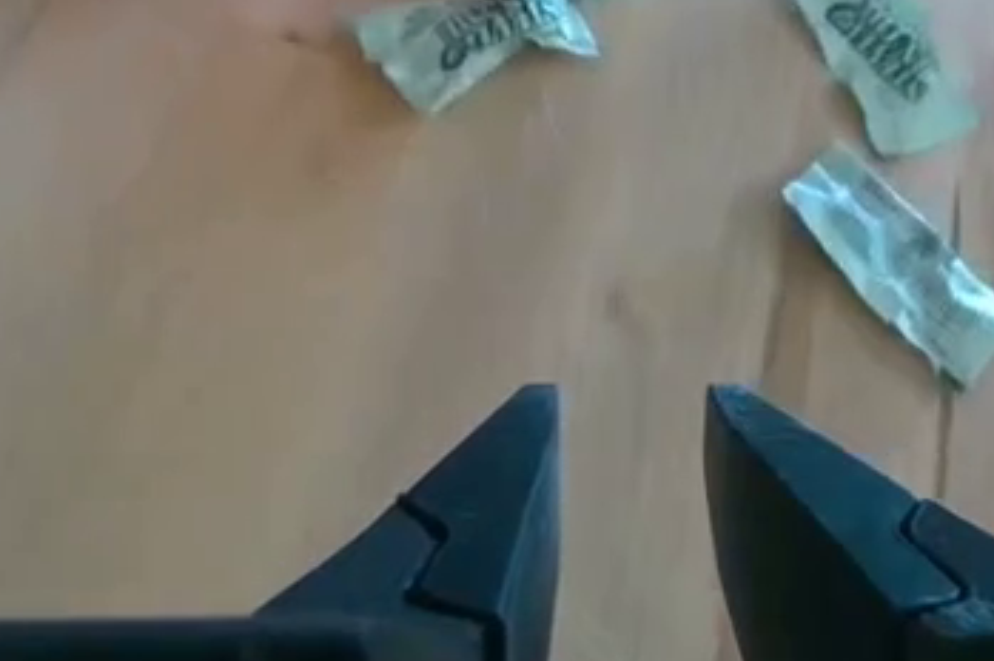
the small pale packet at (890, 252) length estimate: 0.061 meters
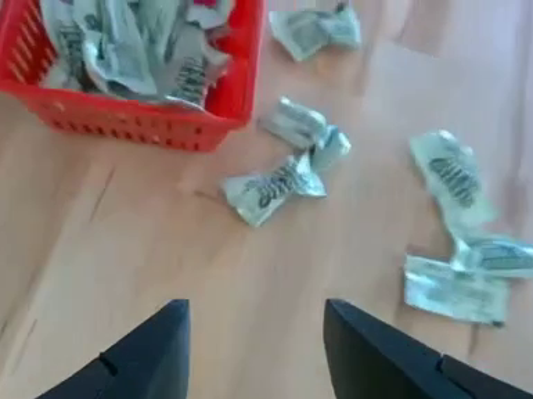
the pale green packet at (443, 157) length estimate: 0.062 meters
